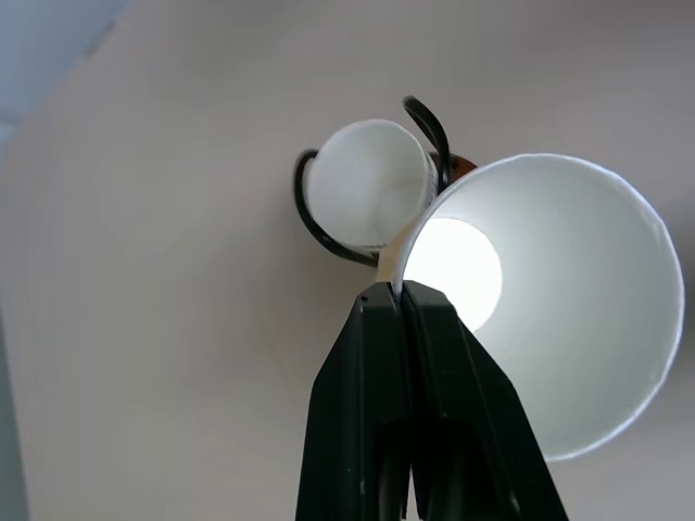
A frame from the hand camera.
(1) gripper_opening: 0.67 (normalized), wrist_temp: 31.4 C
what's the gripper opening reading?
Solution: 0.67 (normalized)
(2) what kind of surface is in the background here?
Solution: plain, smooth, light grey-beige surface
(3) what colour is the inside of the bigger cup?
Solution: The inside of the bigger cup is white.
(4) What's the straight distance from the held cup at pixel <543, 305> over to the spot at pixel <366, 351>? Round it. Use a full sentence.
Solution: The 3D distance between the held cup at pixel <543, 305> and the spot at pixel <366, 351> comes to 10 cm.
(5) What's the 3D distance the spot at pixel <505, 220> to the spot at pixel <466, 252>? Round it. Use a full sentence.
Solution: The real-world distance between the spot at pixel <505, 220> and the spot at pixel <466, 252> is approximately 2 cm.
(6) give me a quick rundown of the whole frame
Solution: A dark gripper comes in from the bottom with its tips at the rim of a large open cup. A smaller cup-like container sits just beyond it, with dark curved pieces on either side. The rest is mostly a plain pale surface.
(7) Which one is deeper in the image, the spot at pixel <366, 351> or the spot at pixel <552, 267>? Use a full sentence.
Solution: Checking the spot at pixel <552, 267> against the spot at pixel <366, 351>, the farther from the camera turns out to be the spot at pixel <552, 267>.
